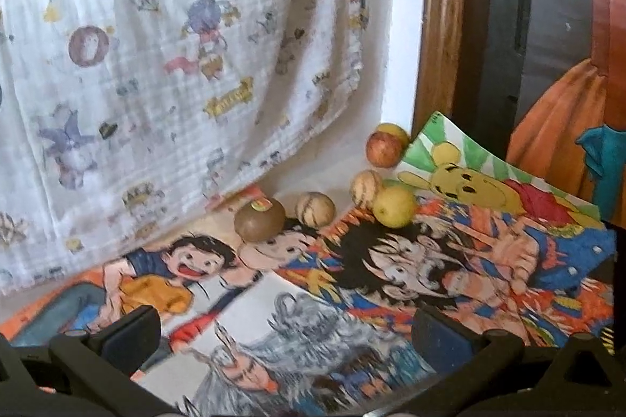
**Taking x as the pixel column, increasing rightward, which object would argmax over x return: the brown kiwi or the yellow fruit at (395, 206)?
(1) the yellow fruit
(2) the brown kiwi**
1

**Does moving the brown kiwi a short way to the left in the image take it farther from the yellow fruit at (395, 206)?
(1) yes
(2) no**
1

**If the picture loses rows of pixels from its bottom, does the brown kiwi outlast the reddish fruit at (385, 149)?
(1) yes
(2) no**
2

